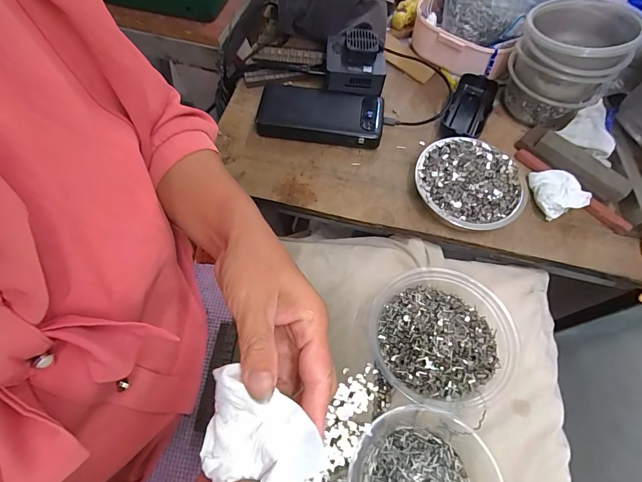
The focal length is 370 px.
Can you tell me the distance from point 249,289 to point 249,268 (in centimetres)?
1.5

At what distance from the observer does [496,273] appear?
42.9 centimetres

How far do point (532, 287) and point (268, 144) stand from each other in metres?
0.361

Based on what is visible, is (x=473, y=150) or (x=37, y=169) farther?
(x=473, y=150)

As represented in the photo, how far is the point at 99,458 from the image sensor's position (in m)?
0.272

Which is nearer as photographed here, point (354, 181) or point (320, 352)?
point (320, 352)

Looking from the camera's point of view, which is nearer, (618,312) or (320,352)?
(320,352)

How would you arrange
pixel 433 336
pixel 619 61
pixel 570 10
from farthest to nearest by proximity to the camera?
pixel 570 10 > pixel 619 61 > pixel 433 336

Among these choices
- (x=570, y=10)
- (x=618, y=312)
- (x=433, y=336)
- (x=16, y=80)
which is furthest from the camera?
(x=618, y=312)

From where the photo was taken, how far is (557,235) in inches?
16.37

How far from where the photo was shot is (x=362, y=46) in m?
0.463

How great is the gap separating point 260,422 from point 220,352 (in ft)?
0.573

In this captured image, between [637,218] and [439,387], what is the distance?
308mm

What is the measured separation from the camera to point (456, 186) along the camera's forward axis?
1.324 ft

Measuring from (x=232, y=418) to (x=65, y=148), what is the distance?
0.570 feet

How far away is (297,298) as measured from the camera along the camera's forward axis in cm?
21.7

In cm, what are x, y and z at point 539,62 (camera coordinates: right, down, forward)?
(24.2, -19.8, 40.4)

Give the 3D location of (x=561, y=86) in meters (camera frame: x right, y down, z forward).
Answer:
(0.275, -0.176, 0.417)

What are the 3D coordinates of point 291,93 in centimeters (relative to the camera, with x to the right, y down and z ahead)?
(-3.8, -18.8, 46.6)

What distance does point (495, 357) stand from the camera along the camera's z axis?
34.4cm

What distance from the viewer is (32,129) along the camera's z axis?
184 mm

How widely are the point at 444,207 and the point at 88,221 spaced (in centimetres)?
32.7

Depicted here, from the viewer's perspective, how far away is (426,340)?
34.1cm
